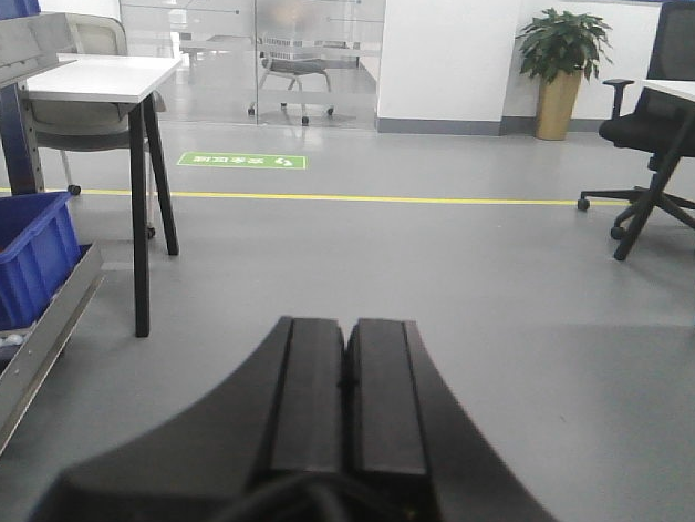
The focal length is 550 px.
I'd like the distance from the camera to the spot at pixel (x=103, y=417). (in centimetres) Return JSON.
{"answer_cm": 137.9}
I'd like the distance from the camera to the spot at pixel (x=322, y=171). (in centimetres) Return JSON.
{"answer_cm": 327.3}
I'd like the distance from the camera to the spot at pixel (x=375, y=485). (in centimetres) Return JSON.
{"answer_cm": 7.9}
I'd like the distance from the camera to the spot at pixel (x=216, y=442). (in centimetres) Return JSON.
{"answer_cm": 7.6}
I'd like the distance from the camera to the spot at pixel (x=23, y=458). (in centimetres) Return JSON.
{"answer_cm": 125.4}
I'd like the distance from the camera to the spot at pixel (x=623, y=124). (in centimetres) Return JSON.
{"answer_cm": 256.4}
